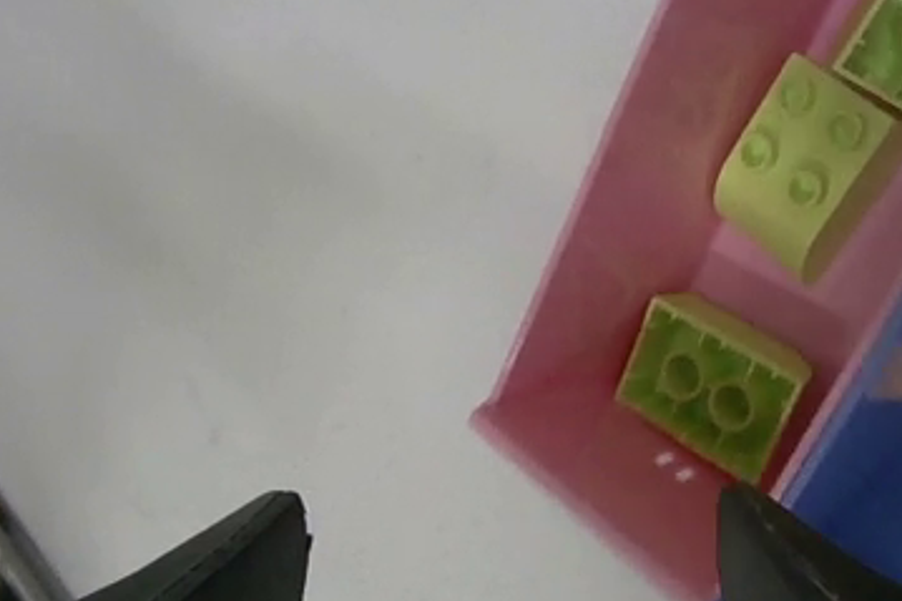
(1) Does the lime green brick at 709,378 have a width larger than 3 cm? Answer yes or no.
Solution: Yes
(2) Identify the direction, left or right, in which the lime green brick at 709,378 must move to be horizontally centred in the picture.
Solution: Left
